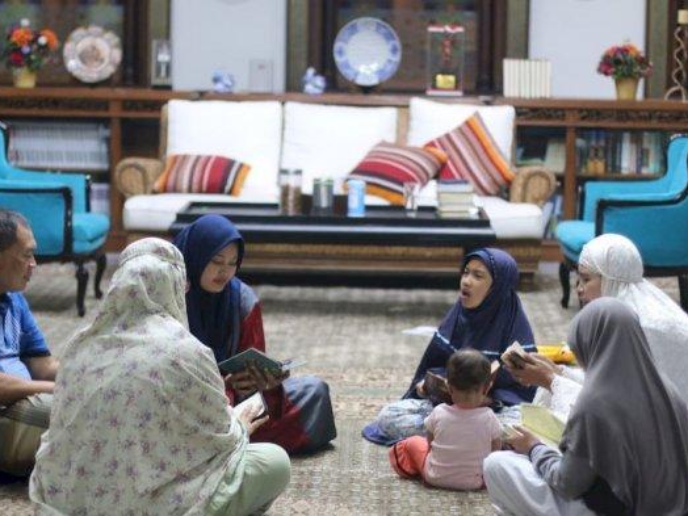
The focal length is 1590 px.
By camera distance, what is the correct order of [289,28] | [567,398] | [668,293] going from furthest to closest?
[289,28] > [668,293] > [567,398]

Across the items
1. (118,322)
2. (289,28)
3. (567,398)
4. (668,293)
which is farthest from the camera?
(289,28)

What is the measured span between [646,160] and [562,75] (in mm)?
830

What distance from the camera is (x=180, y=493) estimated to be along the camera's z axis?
12.6ft

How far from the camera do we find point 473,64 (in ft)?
35.1

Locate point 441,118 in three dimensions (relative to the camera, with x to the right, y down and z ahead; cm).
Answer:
(59, -84, 963)

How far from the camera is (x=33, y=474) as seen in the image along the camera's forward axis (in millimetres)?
3925

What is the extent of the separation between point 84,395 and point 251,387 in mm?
1088

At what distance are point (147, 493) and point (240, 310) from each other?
129 centimetres

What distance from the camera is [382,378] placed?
6463mm

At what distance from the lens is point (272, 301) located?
8.45 meters

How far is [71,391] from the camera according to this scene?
12.3ft

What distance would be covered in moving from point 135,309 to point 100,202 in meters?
6.57

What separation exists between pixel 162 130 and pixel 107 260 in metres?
1.00

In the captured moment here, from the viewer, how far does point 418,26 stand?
35.0ft

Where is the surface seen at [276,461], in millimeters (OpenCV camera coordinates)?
(-176, 528, 4137)

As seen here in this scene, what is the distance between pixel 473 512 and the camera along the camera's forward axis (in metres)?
4.52

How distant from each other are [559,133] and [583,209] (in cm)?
166

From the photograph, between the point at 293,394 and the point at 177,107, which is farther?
the point at 177,107

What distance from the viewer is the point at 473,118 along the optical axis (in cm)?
957

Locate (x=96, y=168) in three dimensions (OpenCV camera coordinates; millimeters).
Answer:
(-1608, -580, 10322)

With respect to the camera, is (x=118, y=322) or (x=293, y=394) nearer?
(x=118, y=322)

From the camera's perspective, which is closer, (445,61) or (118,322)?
(118,322)
